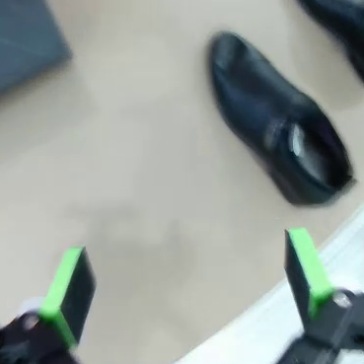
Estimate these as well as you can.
Operator: distance camera the shoes near x=279, y=130
Robot: 40.5 centimetres.
Operator: Can you tell whether the shoes near x=279, y=130 is broader than 20 centimetres? Write 1 for yes and 0 for no.
Robot: 0
